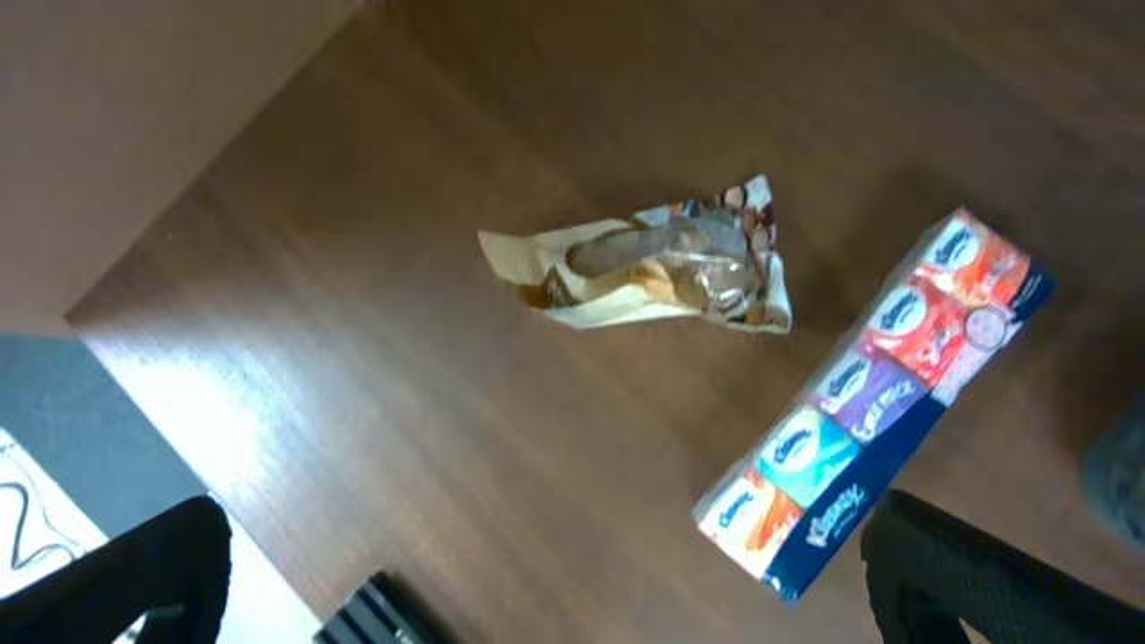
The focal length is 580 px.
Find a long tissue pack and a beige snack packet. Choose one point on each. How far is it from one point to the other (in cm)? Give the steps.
Long tissue pack: at (963, 292), depth ~ 36.1 cm
Beige snack packet: at (682, 262), depth ~ 39.4 cm
Offset in the image plane ~ 17.2 cm
Depth offset = 39.4 - 36.1 = 3.3 cm
Distance = sqrt(offset in the image plane**2 + depth offset**2) = sqrt(17.2**2 + 3.3**2) = 17.5 cm
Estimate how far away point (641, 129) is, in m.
0.463
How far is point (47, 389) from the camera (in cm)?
143.8
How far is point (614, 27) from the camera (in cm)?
47.8
